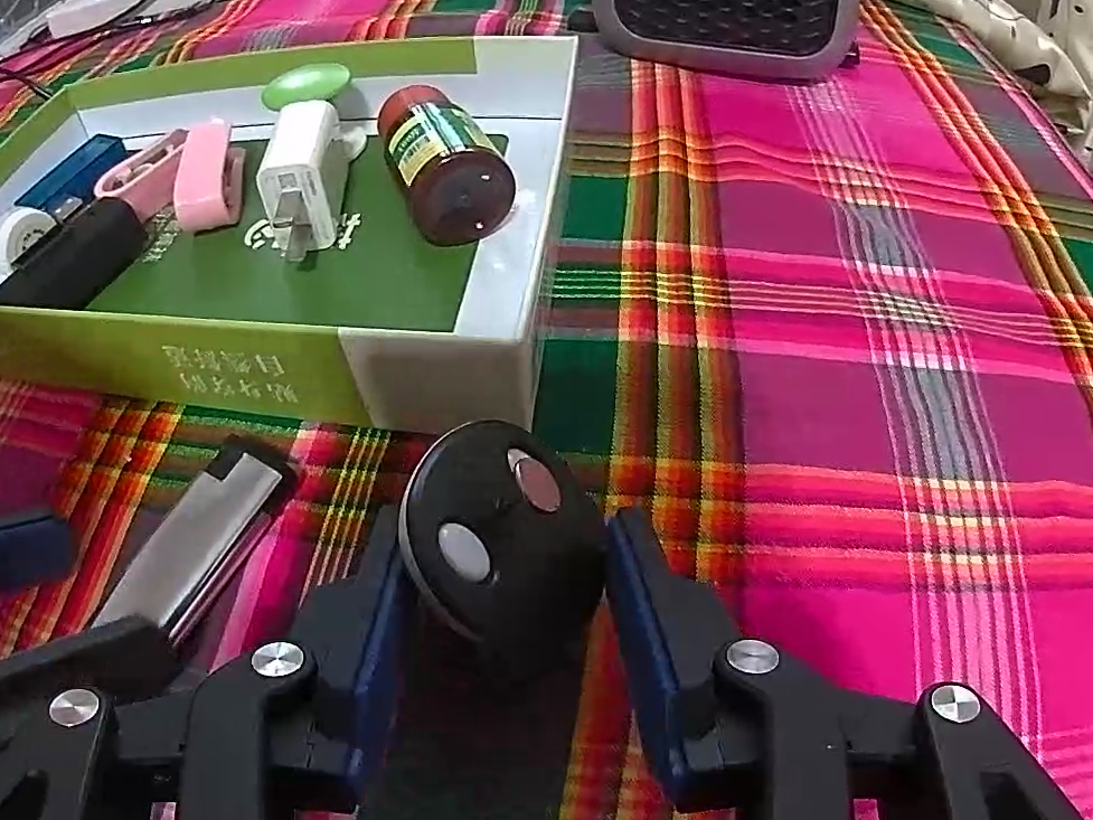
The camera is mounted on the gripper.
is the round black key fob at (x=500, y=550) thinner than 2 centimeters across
no
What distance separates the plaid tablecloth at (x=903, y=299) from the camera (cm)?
roughly 17.8 centimeters
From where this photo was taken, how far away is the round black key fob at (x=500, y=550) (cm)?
roughly 10.6 centimeters
